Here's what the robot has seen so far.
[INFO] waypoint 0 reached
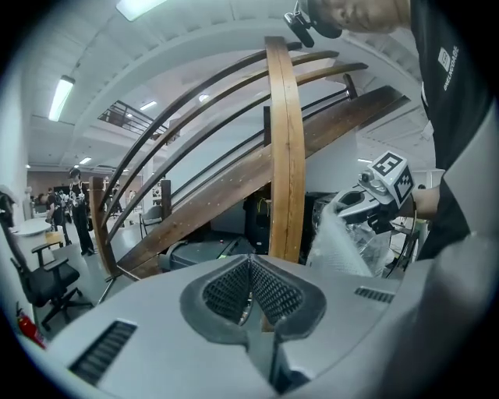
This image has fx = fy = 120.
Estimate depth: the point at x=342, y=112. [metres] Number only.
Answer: 0.63
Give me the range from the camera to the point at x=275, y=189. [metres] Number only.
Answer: 0.55
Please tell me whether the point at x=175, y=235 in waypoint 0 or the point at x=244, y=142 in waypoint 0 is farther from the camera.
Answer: point at x=244, y=142 in waypoint 0
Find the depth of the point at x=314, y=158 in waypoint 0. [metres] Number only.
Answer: 2.01
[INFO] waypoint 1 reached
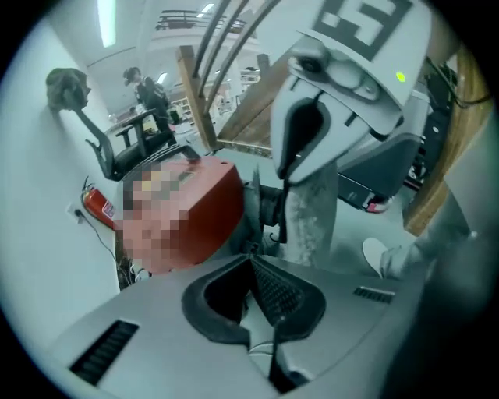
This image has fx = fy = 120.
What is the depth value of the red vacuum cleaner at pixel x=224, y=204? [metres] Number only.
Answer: 0.15
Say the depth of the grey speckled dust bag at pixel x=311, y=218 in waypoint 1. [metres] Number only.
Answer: 0.14
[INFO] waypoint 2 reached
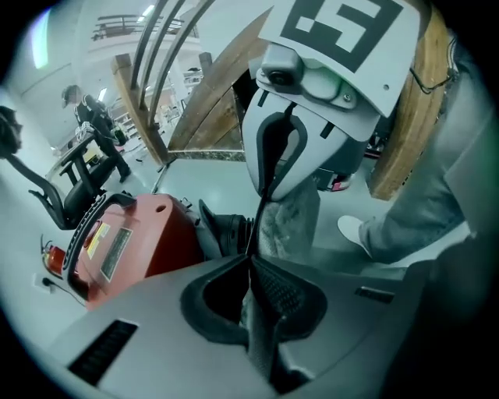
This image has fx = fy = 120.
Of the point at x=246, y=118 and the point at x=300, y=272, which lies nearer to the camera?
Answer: point at x=300, y=272
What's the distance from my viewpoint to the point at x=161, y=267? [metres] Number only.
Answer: 0.08
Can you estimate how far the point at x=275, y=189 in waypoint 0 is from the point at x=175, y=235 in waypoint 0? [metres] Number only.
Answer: 0.83
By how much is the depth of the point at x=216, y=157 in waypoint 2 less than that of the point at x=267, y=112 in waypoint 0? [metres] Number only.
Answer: 0.82
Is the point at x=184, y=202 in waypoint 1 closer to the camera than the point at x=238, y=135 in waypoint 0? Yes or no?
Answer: yes
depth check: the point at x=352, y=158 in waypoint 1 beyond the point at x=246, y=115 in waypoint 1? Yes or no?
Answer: no
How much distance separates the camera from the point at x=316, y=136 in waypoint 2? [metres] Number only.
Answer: 0.09
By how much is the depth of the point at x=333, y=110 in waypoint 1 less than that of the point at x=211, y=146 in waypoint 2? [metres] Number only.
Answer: 0.89
